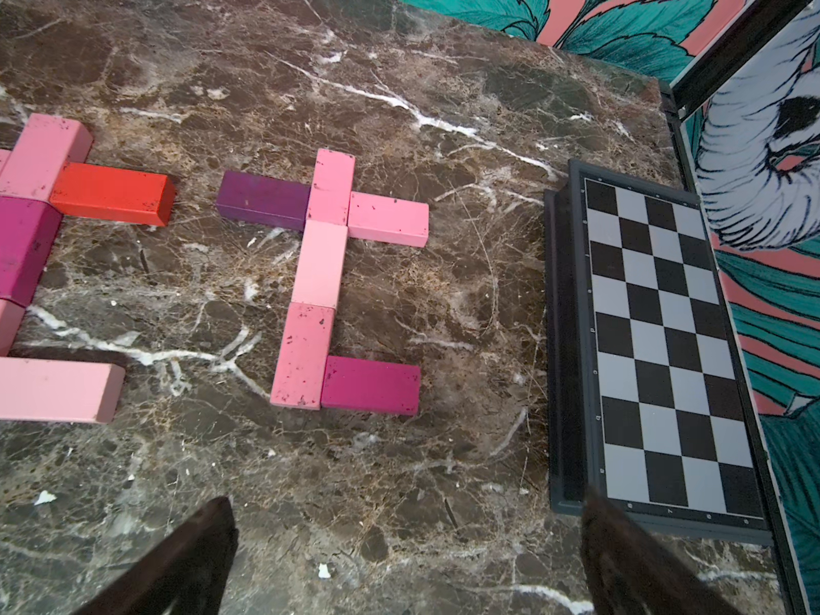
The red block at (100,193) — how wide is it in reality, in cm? roughly 3.2 cm
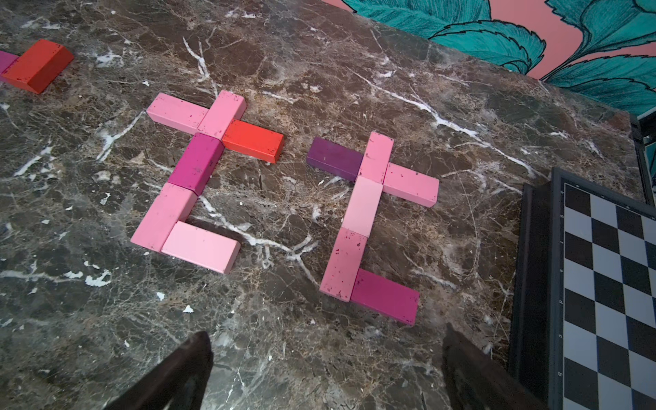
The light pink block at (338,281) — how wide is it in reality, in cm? roughly 2.8 cm
